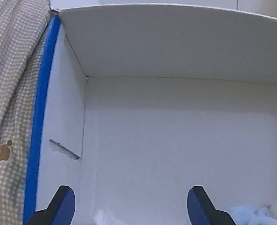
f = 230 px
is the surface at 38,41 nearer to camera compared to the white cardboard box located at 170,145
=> no
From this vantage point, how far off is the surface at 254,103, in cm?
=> ~27.2cm
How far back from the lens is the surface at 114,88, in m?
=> ~0.285m
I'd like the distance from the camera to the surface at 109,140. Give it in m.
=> ~0.263m
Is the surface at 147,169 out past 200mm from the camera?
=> yes
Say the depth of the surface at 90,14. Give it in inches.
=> ~7.2in
